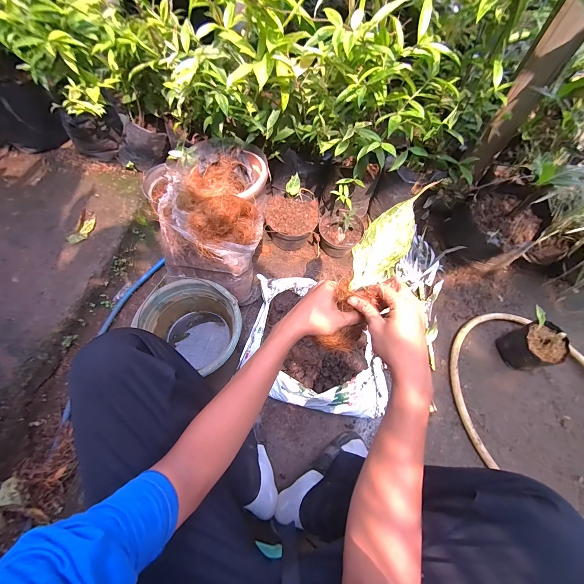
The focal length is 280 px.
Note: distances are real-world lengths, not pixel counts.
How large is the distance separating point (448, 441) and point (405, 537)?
1.664 feet

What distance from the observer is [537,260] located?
2.916 feet

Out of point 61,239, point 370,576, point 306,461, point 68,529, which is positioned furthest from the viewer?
point 61,239

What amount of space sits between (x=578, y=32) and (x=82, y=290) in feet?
4.398

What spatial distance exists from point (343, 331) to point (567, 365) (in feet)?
2.703

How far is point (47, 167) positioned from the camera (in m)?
0.983

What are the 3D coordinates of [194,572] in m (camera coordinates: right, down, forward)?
(-0.134, 0.385, 0.378)

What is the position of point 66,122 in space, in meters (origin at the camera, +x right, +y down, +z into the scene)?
(-0.746, -0.562, 0.915)

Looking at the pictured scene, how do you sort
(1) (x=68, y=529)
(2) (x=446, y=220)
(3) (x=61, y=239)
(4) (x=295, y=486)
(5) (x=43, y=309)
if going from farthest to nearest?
(2) (x=446, y=220) → (3) (x=61, y=239) → (5) (x=43, y=309) → (4) (x=295, y=486) → (1) (x=68, y=529)

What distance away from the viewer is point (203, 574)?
0.381 meters

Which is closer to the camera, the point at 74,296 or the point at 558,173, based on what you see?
the point at 558,173

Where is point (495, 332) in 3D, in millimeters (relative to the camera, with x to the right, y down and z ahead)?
(620, 123, 844)

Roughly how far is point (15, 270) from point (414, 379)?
110.3 centimetres

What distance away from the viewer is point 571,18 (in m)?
0.556

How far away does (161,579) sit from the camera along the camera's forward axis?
14.28 inches

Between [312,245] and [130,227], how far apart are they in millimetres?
616

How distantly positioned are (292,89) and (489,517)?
0.897 metres

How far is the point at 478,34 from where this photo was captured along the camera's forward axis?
634 millimetres

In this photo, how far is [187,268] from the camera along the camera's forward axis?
2.346ft

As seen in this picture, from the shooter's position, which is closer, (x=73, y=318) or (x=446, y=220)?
(x=73, y=318)

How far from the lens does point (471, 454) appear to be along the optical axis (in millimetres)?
697

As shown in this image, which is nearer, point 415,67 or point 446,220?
point 415,67

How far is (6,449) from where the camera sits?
0.684 metres
